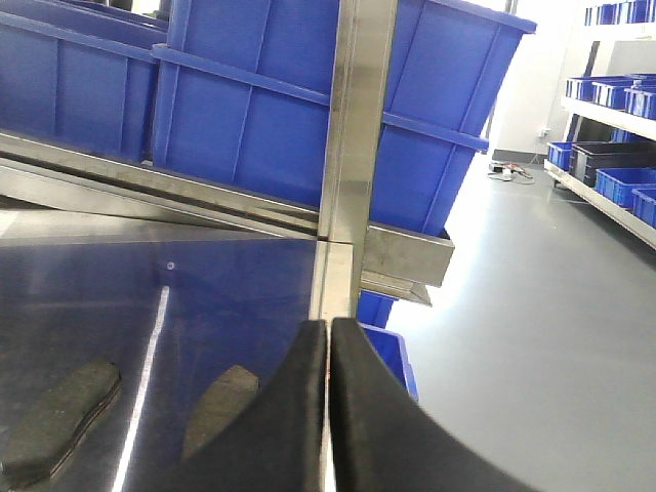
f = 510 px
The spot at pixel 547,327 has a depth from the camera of 2.21 metres.
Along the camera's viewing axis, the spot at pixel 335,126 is 0.62 metres out.
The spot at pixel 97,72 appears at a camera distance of 0.73 metres.
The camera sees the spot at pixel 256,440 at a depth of 0.07 metres.
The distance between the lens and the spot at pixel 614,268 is 2.90 metres.
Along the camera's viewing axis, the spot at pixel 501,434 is 1.55 metres out.
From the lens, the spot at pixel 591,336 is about 2.18 metres away.
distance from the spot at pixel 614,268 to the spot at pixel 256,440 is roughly 3.28 metres
